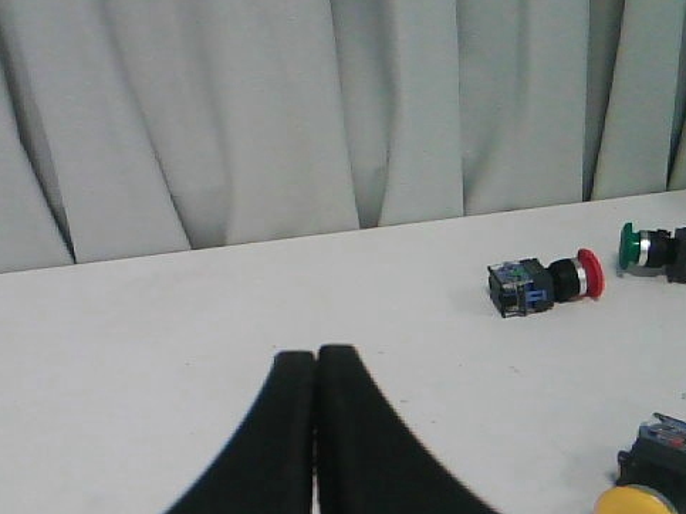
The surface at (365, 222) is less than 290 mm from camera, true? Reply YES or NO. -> NO
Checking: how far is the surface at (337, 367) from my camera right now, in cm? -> 10.8 cm
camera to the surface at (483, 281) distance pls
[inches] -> 22.4 in
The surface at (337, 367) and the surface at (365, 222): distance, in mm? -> 588 mm
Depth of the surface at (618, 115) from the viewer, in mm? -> 642 mm
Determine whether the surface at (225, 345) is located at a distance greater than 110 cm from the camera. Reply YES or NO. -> NO
